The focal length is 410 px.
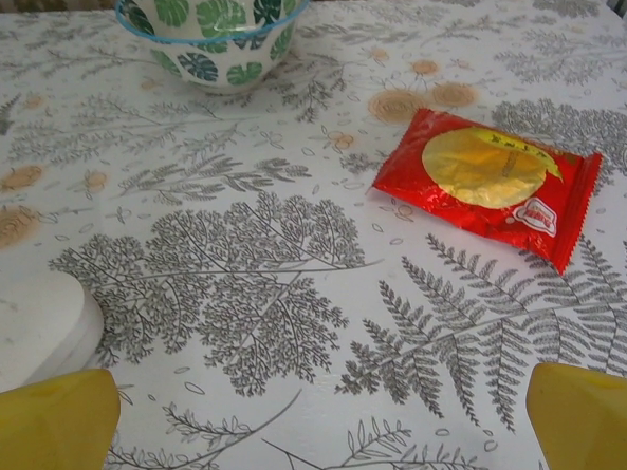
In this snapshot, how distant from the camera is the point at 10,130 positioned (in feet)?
0.880

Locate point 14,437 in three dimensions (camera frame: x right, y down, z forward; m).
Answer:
(-0.047, 0.032, 0.065)

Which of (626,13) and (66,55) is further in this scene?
(626,13)

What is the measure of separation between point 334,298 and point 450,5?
32.4cm

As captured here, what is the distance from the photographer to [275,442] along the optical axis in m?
0.149

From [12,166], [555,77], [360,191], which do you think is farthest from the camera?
[555,77]

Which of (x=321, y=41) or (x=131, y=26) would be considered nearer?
(x=131, y=26)

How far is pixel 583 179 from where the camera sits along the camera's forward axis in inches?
8.23

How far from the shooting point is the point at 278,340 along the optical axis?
17.3cm

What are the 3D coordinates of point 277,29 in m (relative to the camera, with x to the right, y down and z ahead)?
(-0.021, -0.120, 0.238)

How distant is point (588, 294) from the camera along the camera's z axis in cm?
18.2

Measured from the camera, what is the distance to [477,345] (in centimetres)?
16.9

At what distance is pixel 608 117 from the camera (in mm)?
262

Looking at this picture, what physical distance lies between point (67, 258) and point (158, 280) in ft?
0.165

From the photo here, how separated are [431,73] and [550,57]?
0.098 meters

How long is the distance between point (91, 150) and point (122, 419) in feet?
0.555

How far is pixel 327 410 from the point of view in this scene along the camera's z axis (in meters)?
0.155
